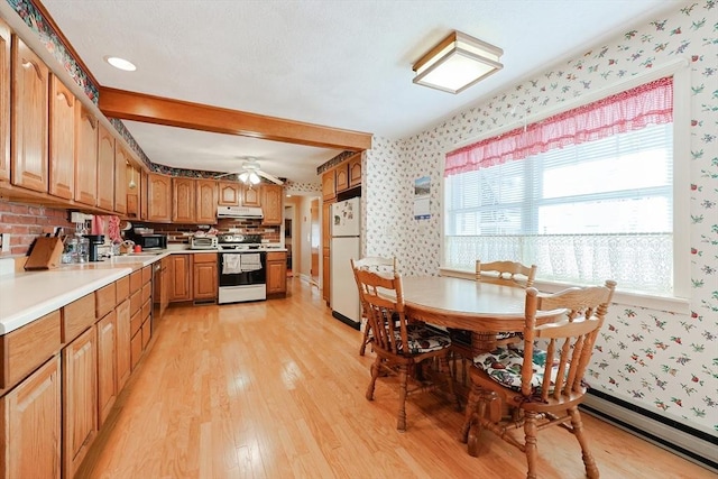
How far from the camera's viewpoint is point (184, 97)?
2.55 meters

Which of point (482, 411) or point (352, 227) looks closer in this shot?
point (482, 411)

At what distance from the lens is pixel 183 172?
5.13m

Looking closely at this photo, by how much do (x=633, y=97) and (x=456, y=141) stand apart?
1.41 metres

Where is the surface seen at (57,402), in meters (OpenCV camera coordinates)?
(-1.12, 0.60, 1.12)

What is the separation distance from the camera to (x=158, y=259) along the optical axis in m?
3.43

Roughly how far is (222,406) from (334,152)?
3.25 m

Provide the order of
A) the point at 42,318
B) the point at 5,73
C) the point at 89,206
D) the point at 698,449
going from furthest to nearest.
the point at 89,206 → the point at 698,449 → the point at 5,73 → the point at 42,318

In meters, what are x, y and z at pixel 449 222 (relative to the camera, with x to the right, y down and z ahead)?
(0.94, -0.18, 3.15)

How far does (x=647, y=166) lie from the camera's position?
1739mm

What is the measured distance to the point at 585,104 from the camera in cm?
199

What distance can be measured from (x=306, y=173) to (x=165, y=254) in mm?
2581

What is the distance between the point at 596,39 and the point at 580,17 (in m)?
0.30

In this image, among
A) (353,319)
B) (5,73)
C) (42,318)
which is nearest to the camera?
(42,318)

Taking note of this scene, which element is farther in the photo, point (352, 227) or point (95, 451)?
point (352, 227)

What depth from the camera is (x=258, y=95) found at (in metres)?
2.56

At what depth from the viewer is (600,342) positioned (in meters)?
1.90

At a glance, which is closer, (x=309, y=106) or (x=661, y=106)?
(x=661, y=106)

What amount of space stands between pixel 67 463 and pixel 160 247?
413 centimetres

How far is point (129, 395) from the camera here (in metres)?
2.08

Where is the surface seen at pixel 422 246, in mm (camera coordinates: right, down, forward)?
(730, 78, 3492)

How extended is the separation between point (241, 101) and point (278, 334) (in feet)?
7.85

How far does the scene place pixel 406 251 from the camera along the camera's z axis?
375 centimetres
